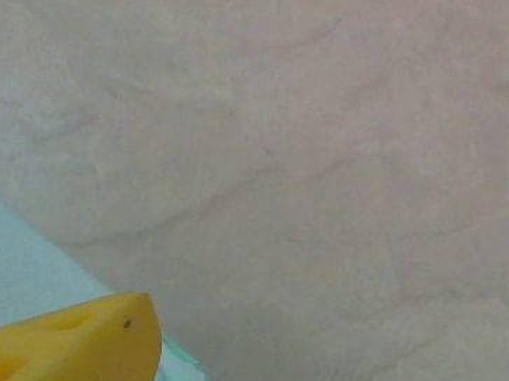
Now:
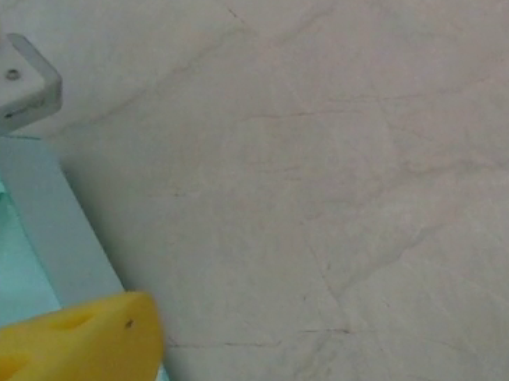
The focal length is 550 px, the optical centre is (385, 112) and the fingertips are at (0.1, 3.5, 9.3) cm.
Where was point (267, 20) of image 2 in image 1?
[297, 162]
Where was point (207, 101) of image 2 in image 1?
[242, 224]
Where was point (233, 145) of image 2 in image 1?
[262, 264]
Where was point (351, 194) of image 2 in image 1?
[358, 311]
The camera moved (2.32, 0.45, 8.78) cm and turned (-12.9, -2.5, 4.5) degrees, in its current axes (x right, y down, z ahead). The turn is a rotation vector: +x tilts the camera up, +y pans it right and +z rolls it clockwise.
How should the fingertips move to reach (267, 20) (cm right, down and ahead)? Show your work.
Match in image 1: (297, 162)
Lens distortion: small
Without the rotation = (297, 162) rotated by (12.9, 2.5, -4.5) degrees = (321, 44)
Shift in x = 321 − 267 = 54 px
Pixels from centre = 321 − 385 = -64 px
Depth = (focal length × move right − pixels from centre × move ahead) ÷ shift = (550 × 2.32 − (-64) × 8.78) ÷ 54 = (1276 − (-561.92)) ÷ 54 = 1837.92 ÷ 54 = 34.0 cm
Right of the camera = (x − centre x) × depth ÷ focal length = (267 − 385) × 34.0 ÷ 550 = -7.3 cm
Down from the camera = (y − centre y) × depth ÷ focal length = (20 − 112) × 34.0 ÷ 550 = -5.7 cm
From the fingertips = (right, down, depth) − fingertips = (-7.3, -5.7, 34.0) − (0.1, 3.5, 9.3) = (-7.4, -9.2, 24.7) cm
Between the fingers? no
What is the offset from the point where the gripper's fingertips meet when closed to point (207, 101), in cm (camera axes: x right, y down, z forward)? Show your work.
Match in image 1: (242, 224)
Lens distortion: small
Without the rotation = (242, 224) rotated by (12.9, 2.5, -4.5) degrees = (274, 108)
Shift in x = 274 − 207 = 67 px
Pixels from centre = 274 − 385 = -111 px
Depth = (focal length × move right − pixels from centre × move ahead) ÷ shift = (550 × 2.32 − (-111) × 8.78) ÷ 67 = (1276 − (-974.58)) ÷ 67 = 2250.58 ÷ 67 = 33.6 cm
Right of the camera = (x − centre x) × depth ÷ focal length = (207 − 385) × 33.6 ÷ 550 = -10.9 cm
Down from the camera = (y − centre y) × depth ÷ focal length = (101 − 112) × 33.6 ÷ 550 = -0.7 cm
From the fingertips = (right, down, depth) − fingertips = (-10.9, -0.7, 33.6) − (0.1, 3.5, 9.3) = (-11.0, -4.2, 24.3) cm
Between the fingers? no
